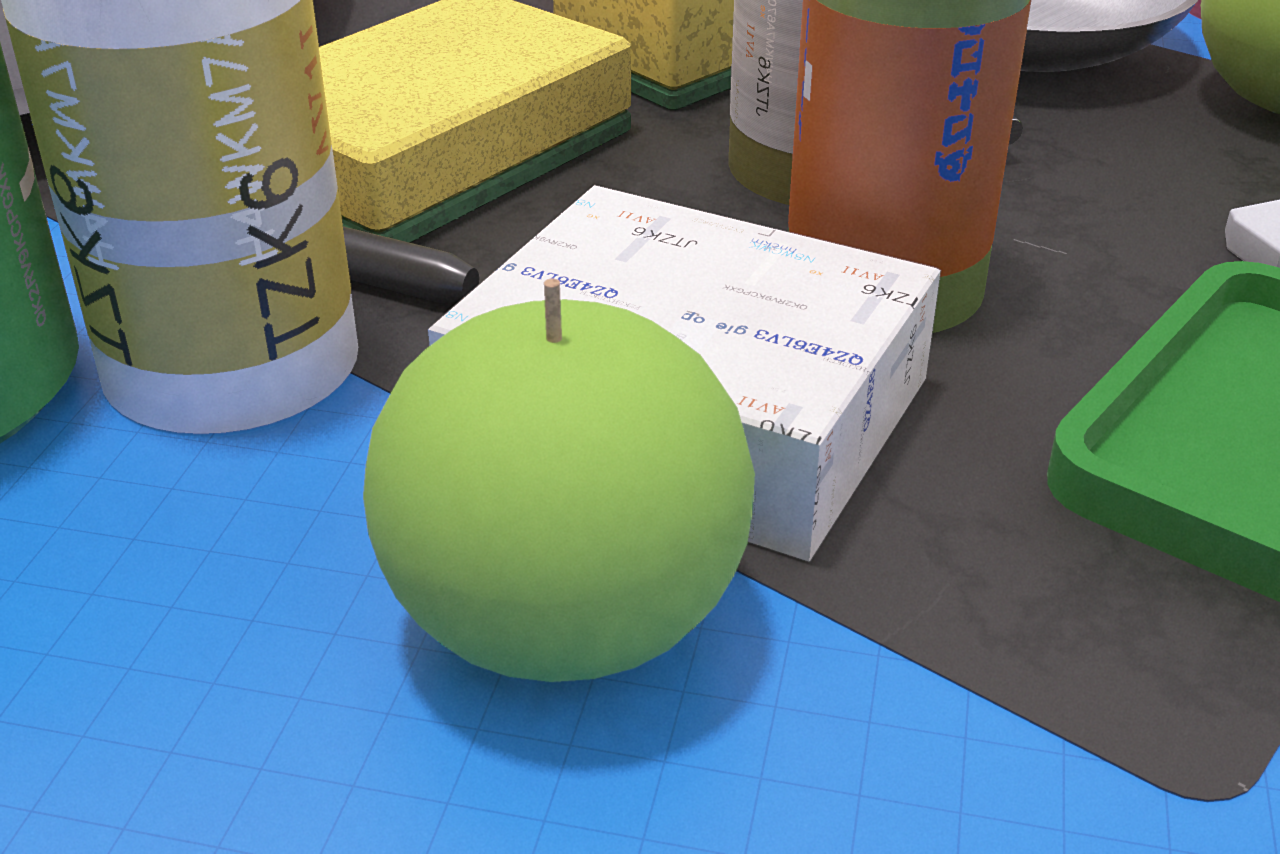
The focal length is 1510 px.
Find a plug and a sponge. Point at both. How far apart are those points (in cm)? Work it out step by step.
Plug: at (408, 267), depth ≈ 35.1 cm
Sponge: at (465, 109), depth ≈ 37.9 cm
Gap in the image plane ≈ 4.4 cm
Depth gap = 37.9 - 35.1 = 2.8 cm
Straight-line distance = √(gap in the image plane² + depth gap²) = √(4.4² + 2.8²) = 5.2 cm
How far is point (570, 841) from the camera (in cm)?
23.2
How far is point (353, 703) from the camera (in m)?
0.26
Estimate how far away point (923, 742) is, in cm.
24.8
